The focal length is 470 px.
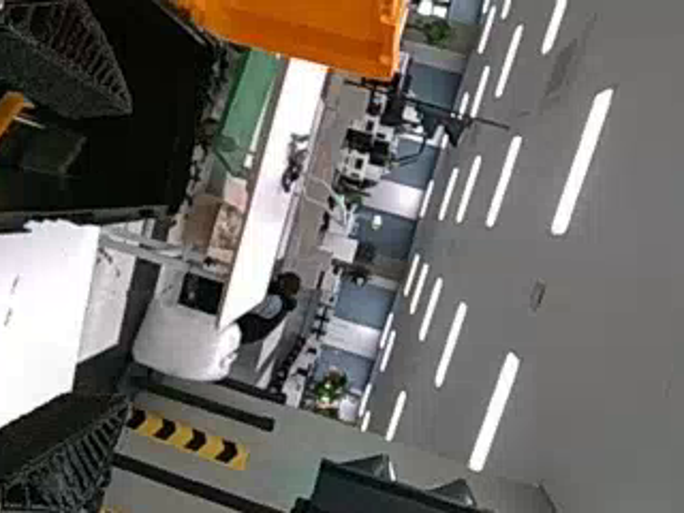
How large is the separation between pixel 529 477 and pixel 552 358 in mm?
884

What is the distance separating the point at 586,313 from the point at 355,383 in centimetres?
893.7

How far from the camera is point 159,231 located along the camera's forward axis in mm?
2496

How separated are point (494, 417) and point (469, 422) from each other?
2.538 ft

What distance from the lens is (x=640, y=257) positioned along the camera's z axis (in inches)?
116.07

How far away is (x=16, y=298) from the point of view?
0.469m

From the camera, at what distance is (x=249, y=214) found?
54.41 inches

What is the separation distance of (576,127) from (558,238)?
1.205 m

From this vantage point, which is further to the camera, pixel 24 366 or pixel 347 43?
pixel 24 366

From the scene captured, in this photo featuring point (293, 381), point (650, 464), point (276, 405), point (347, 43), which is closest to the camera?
point (347, 43)

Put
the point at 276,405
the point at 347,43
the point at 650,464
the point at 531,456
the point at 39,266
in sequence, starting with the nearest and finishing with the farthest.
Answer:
the point at 347,43 → the point at 39,266 → the point at 650,464 → the point at 276,405 → the point at 531,456

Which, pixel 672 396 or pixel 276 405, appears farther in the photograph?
pixel 276 405

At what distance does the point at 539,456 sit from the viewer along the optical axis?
132.98 inches

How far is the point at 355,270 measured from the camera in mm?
11733

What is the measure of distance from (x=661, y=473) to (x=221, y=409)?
7.086ft

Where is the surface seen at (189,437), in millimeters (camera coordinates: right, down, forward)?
(-873, 1033, 2583)

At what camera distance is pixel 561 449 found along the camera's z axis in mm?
3124

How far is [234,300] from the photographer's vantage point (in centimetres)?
144.8

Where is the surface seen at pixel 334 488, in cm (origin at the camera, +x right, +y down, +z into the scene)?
(-3.1, 91.1, 181.8)

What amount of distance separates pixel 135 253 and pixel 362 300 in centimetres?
1032.8

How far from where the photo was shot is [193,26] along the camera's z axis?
0.392 metres

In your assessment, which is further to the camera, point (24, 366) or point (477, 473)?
point (477, 473)

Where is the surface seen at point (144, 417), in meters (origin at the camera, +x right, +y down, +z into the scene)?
(-1.142, 0.935, 2.591)
